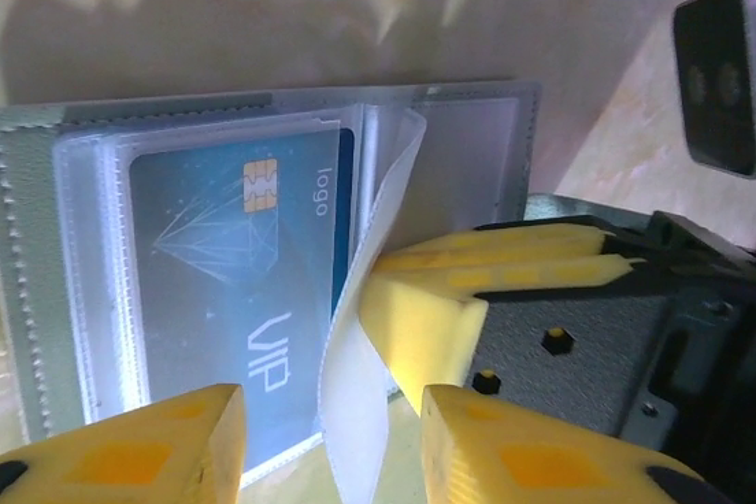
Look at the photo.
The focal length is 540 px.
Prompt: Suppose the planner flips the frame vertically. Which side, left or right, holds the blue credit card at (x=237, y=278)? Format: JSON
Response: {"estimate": "left"}

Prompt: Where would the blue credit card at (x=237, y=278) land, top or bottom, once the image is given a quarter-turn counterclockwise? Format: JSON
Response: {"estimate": "bottom"}

